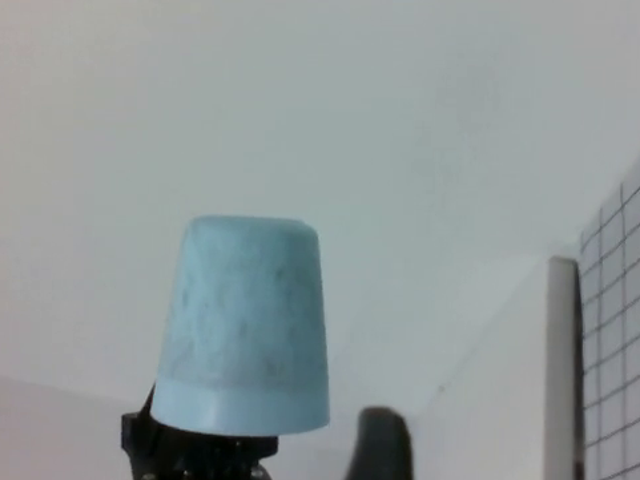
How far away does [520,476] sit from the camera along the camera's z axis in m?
0.789

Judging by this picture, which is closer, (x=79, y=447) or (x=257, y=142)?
(x=257, y=142)

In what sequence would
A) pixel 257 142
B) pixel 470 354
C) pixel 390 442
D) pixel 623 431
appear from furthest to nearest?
pixel 470 354 → pixel 257 142 → pixel 623 431 → pixel 390 442

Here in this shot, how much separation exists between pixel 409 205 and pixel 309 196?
102 mm

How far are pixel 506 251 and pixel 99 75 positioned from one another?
0.444 m

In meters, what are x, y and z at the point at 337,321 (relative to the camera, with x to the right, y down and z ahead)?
(0.023, 0.107, 1.052)

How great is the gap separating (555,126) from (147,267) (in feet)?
1.759

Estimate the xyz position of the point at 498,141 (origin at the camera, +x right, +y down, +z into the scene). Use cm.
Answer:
(15.6, -8.7, 71.3)

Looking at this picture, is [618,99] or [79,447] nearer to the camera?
[618,99]

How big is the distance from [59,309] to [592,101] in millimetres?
781

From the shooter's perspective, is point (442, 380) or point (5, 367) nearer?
point (442, 380)

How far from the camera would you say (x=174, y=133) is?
2.551 feet

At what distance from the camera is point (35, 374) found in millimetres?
1352

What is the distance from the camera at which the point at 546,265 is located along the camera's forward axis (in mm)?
839

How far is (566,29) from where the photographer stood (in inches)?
23.70

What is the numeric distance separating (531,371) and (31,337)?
76.6 centimetres

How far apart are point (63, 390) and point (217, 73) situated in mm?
819

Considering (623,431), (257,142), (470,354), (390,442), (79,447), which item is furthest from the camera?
(79,447)

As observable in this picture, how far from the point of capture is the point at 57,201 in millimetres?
906

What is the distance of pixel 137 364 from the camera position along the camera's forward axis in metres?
1.261

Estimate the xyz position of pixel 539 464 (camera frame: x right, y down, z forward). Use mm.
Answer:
(202, 208, 752)

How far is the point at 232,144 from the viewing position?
77.8cm

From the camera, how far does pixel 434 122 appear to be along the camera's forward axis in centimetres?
70.7
